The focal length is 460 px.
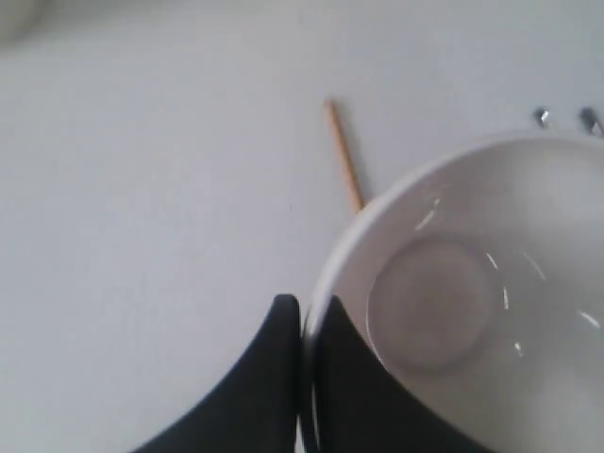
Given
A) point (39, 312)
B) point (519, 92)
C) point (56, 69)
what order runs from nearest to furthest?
point (39, 312)
point (56, 69)
point (519, 92)

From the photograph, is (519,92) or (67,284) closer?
(67,284)

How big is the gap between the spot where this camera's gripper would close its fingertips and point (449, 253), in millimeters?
62

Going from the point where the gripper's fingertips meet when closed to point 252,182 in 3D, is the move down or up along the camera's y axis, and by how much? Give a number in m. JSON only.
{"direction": "up", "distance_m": 0.046}

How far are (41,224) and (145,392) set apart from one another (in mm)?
109

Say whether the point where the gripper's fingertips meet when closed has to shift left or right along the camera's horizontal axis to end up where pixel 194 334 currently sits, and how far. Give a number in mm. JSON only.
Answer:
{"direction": "left", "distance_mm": 60}

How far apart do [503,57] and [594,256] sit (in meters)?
0.26

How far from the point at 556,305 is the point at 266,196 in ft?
0.58

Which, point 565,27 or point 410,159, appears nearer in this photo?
point 410,159

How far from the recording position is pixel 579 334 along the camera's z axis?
5.65 inches

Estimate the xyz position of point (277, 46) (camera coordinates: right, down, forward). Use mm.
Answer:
(-15, -108, 317)

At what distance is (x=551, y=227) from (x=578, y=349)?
38 millimetres

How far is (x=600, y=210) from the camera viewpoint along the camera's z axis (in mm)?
132

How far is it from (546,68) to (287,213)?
9.22 inches

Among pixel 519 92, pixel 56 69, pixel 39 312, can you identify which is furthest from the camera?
pixel 519 92

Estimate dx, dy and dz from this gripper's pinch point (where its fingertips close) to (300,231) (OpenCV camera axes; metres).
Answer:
(-0.002, -0.016, 0.166)

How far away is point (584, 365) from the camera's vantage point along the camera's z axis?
0.14m

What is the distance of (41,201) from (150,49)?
0.12 m

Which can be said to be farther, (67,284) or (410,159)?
(410,159)

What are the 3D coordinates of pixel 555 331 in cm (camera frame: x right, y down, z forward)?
(8.0, 3.9, 14.7)

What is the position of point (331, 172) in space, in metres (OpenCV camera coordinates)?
(0.020, -0.022, 0.301)

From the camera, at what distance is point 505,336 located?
0.15m

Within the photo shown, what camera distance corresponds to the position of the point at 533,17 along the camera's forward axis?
14.46 inches

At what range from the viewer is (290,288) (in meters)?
0.28

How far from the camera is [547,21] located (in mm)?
369

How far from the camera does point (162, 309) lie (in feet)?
0.85

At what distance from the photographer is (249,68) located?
0.31 meters
